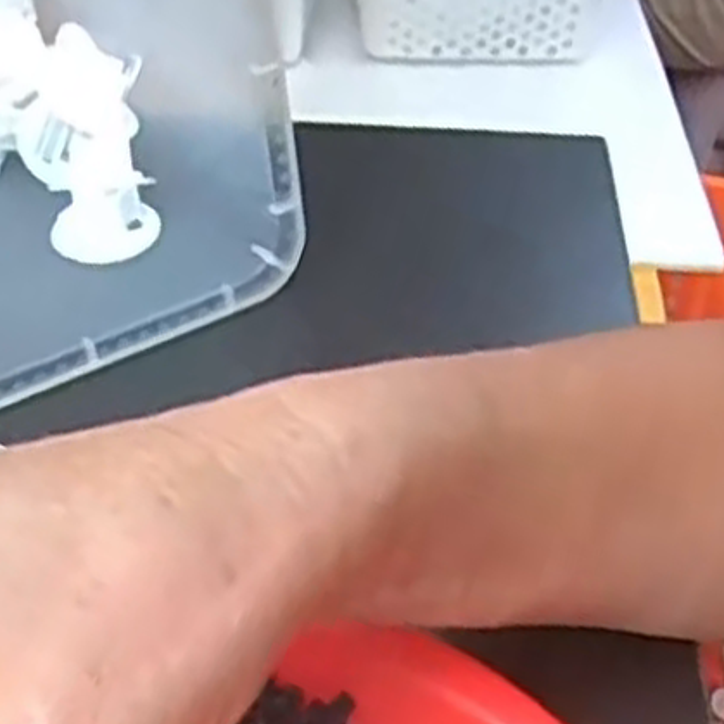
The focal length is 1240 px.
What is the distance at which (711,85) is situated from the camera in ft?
4.93

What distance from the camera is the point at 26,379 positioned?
0.36 m

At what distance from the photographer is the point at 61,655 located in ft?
0.52

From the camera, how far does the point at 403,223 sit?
47.2 centimetres

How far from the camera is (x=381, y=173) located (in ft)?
1.53

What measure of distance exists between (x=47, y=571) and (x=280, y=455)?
0.131 ft

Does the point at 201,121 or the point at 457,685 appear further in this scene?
the point at 201,121

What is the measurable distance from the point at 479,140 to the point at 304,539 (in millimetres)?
305

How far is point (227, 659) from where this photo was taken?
170mm

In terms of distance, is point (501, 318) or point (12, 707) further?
point (501, 318)

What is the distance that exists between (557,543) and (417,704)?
5.5cm

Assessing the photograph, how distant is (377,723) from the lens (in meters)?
0.27

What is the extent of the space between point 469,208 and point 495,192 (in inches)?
0.45

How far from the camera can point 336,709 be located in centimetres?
27.4

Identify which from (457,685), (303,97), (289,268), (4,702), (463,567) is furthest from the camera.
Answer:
(303,97)

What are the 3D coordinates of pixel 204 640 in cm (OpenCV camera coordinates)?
(-2.1, 3.7, 16.8)

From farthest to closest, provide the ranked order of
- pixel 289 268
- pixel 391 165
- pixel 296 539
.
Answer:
pixel 391 165 → pixel 289 268 → pixel 296 539

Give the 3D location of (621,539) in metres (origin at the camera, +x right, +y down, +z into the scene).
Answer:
(0.055, 0.037, 0.258)

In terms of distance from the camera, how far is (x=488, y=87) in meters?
0.98

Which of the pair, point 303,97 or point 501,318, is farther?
point 303,97

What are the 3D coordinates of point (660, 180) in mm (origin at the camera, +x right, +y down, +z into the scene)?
(267, -162, 1086)

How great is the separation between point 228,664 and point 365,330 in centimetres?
32.5

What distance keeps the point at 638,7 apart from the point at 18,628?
913 millimetres
